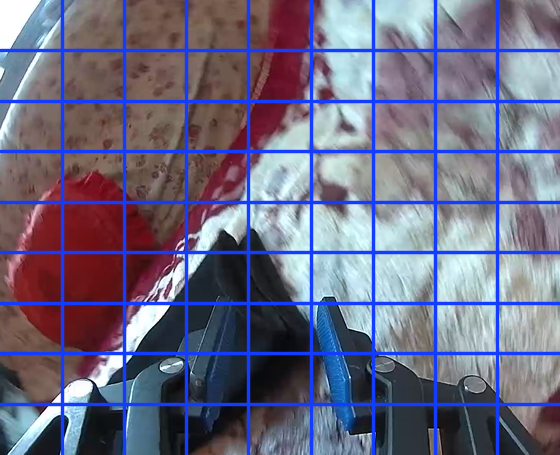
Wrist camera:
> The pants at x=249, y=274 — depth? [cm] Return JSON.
{"estimate_cm": 19}
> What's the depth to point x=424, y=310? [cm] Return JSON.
{"estimate_cm": 11}
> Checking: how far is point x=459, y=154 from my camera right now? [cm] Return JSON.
{"estimate_cm": 12}
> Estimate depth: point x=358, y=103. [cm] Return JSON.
{"estimate_cm": 20}
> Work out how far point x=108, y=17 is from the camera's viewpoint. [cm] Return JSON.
{"estimate_cm": 46}
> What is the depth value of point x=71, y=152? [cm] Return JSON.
{"estimate_cm": 54}
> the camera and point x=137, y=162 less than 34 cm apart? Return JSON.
{"estimate": false}
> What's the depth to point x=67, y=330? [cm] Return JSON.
{"estimate_cm": 51}
